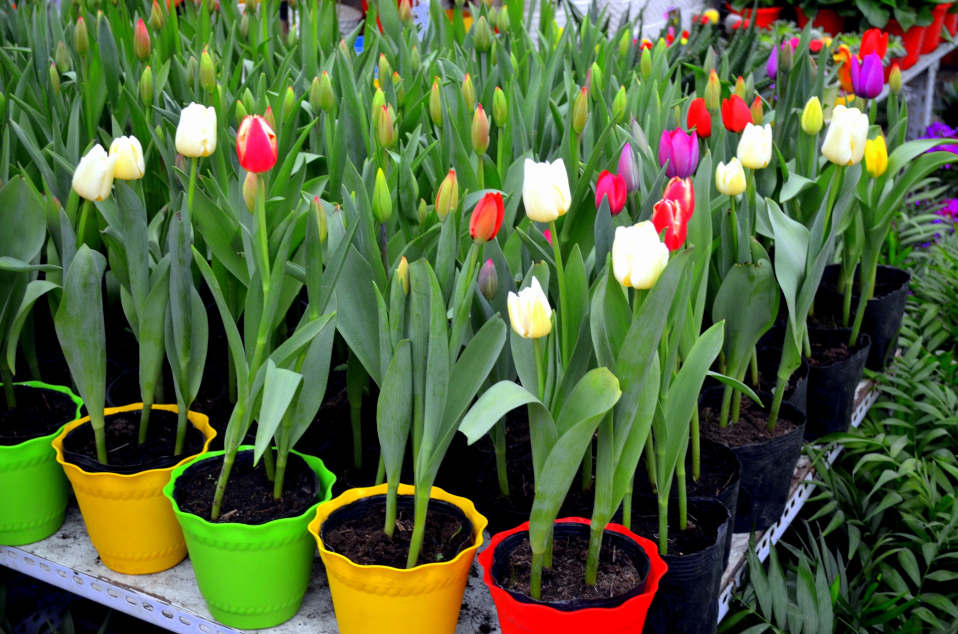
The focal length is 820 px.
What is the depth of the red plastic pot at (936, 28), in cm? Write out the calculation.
Edge pixels: (942, 3), (926, 53)
True size ≈ 24.3 cm
Size in pixels = √((942 − 926)² + (53 − 3)²) = 52 px
Distance = focal length × true size ÷ size in pixels = 820 × 24.3 ÷ 52 = 383.2 cm
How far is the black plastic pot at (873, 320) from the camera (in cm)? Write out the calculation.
Edge pixels: (877, 265), (877, 370)
True size ≈ 19.0 cm
Size in pixels = 370 − 265 = 105 px
Distance = focal length × true size ÷ size in pixels = 820 × 19.0 ÷ 105 = 148.4 cm
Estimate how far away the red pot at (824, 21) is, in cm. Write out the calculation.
Edge pixels: (796, 18), (844, 23)
True size ≈ 22.9 cm
Size in pixels = √((844 − 796)² + (23 − 18)²) = 48 px
Distance = focal length × true size ÷ size in pixels = 820 × 22.9 ÷ 48 = 391.2 cm
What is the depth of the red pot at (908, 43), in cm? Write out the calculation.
Edge pixels: (913, 25), (903, 69)
True size ≈ 20.0 cm
Size in pixels = √((913 − 903)² + (69 − 25)²) = 45 px
Distance = focal length × true size ÷ size in pixels = 820 × 20.0 ÷ 45 = 364.4 cm
